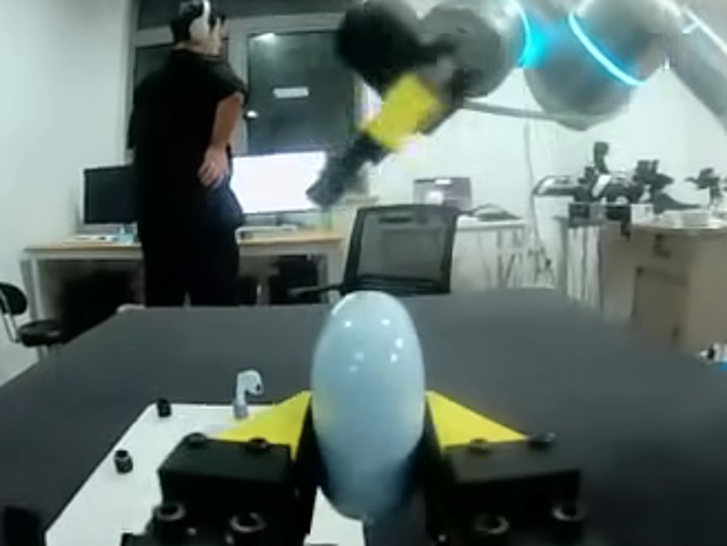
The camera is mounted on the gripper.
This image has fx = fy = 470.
how far away is pixel (x=426, y=285) from the camera in this shot
Answer in a sentence. The camera is separated from pixel (x=426, y=285) by 1.62 m.
how far away is pixel (x=256, y=291) from the camera in this shot
Answer in a sentence. The camera is separated from pixel (x=256, y=291) by 2.04 m.
how far away is the pale earbud case at (x=366, y=378) from the camera in this shot
Answer in a sentence. The camera is separated from the pale earbud case at (x=366, y=378) by 0.10 m.
how far away is pixel (x=258, y=278) from the camera in this shot
Answer in a sentence. The camera is separated from pixel (x=258, y=278) by 2.11 m.
how far away is pixel (x=541, y=147) from the camera in this shot
Answer in a sentence. The camera is separated from pixel (x=541, y=147) by 2.78 m.
how far away is pixel (x=304, y=245) from the camera in this shot
Answer in a sentence. The camera is separated from pixel (x=304, y=245) by 2.00 m.
i need the depth for pixel (x=34, y=387)
Answer in a sentence. Seen from the camera, pixel (x=34, y=387) lies at a depth of 0.35 m.
dist pixel (x=34, y=387) to the pale earbud case at (x=366, y=378)? Answer in a sentence. The real-world distance between pixel (x=34, y=387) and the pale earbud case at (x=366, y=378) is approximately 0.42 m.
